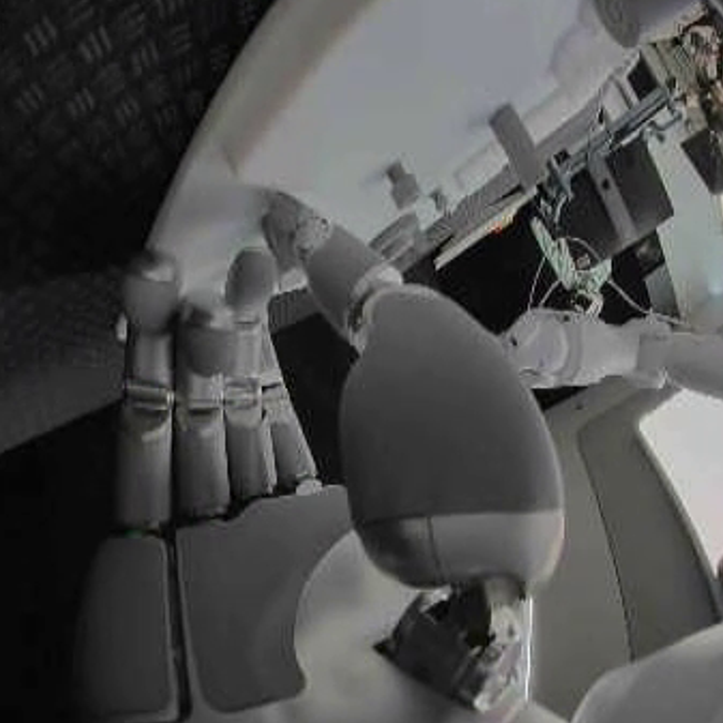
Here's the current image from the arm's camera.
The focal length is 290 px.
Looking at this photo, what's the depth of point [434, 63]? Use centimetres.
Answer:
Depth: 6.5 cm.
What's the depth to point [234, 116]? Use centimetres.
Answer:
Maybe 5.6 cm.
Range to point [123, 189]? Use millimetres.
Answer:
Somewhere near 59 mm.
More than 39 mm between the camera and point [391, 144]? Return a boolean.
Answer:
True
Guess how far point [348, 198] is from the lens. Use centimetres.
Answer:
Point [348, 198] sits about 11.6 cm away.
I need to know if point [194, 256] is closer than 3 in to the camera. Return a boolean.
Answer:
False
